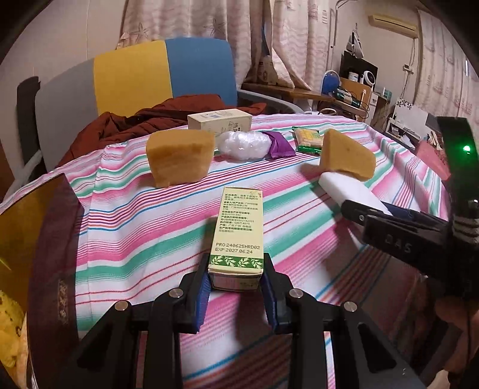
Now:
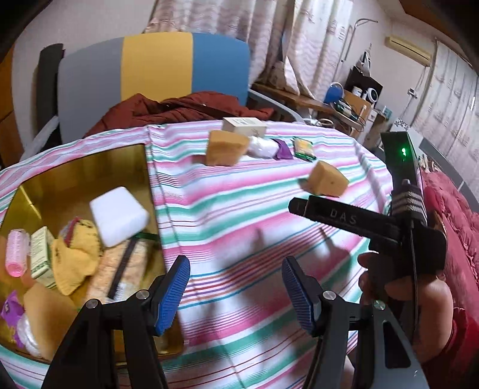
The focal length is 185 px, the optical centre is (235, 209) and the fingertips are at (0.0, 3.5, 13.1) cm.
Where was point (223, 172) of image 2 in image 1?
[177, 196]
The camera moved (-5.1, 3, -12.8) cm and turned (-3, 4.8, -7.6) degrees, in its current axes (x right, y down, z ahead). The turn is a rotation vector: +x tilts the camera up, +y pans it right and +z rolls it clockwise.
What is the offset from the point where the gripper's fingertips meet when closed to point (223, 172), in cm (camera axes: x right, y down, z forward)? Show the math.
In image 1: (177, 196)
Lens distortion: small
Without the rotation = (177, 196) rotated by (3, -4.8, 7.6) degrees = (162, 177)
Parallax in x = 162 − 223 = -61 px
Pixels from centre = 162 − 235 = -73 px
Depth = (focal length × move right − pixels from centre × move ahead) ÷ parallax = (185 × (-5.1) − (-73) × (-12.8)) ÷ (-61) = (-943.5 − 934.4) ÷ (-61) = -1877.9 ÷ (-61) = 30.8 cm
Right of the camera = (x − centre x) × depth ÷ focal length = (223 − 235) × 30.8 ÷ 185 = -2.0 cm
Down from the camera = (y − centre y) × depth ÷ focal length = (172 − 209) × 30.8 ÷ 185 = -6.2 cm
From the fingertips = (right, down, depth) − fingertips = (-2.0, -6.2, 30.8) − (0.0, 3.5, 13.1) = (-2.0, -9.7, 17.7) cm
If I closed now, would that point be between the fingertips? no
